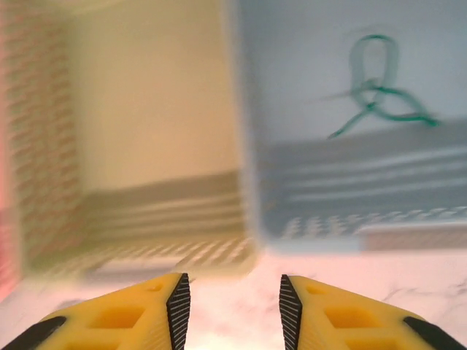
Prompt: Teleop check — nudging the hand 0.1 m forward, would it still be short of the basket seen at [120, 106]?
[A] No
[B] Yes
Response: B

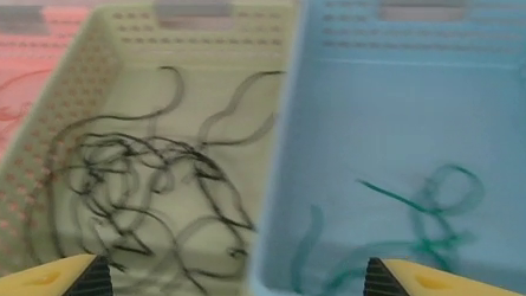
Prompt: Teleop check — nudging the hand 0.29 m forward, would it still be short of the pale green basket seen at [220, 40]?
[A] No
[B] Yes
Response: B

